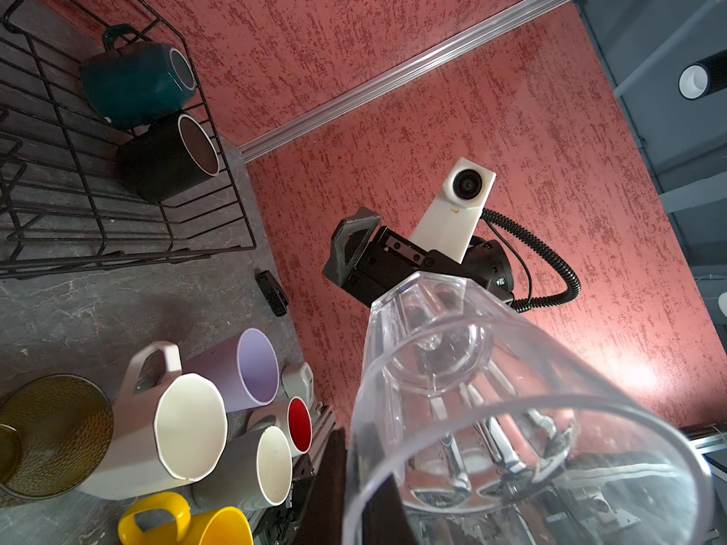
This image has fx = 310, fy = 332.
* **camera range to the teal mug near <137, 80>:** 37.4 cm
* **depth of the black mug near <166, 160>:** 38.4 cm
* **shallower of the spot at <629, 272> and the spot at <117, 229>:** the spot at <117, 229>
